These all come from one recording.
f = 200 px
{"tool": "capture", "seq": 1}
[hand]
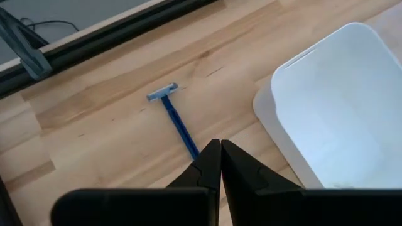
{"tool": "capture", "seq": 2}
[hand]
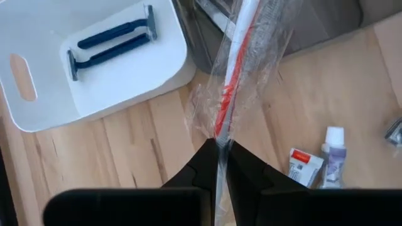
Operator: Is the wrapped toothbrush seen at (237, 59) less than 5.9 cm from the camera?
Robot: No
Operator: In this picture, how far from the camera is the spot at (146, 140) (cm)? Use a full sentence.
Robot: The z-distance from the camera to the spot at (146, 140) is 26.6 cm.
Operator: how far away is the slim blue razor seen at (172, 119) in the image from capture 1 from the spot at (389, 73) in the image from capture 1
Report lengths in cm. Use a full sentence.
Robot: The estimated distance from the slim blue razor seen at (172, 119) in the image from capture 1 to the spot at (389, 73) in the image from capture 1 is 25.2 cm.
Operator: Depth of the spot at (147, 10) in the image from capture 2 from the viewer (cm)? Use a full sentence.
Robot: The spot at (147, 10) in the image from capture 2 appears at a camera distance of 24.8 cm.
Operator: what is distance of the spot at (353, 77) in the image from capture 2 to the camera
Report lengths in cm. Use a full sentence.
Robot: The spot at (353, 77) in the image from capture 2 sits 22.3 cm from the camera.
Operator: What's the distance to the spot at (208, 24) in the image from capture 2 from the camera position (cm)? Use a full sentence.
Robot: As far as I can tell, the spot at (208, 24) in the image from capture 2 is 24.7 cm from the camera.
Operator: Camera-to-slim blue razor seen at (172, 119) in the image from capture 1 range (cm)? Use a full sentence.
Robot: Seen from the camera, the slim blue razor seen at (172, 119) in the image from capture 1 lies at a depth of 26.0 cm.
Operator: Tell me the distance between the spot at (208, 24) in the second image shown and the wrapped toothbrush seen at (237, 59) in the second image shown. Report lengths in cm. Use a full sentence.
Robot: Measured point to point, the spot at (208, 24) in the second image shown and the wrapped toothbrush seen at (237, 59) in the second image shown are 17.2 cm apart.
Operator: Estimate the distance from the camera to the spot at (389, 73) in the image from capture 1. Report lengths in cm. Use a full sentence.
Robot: From the lens, the spot at (389, 73) in the image from capture 1 is about 22.2 cm away.
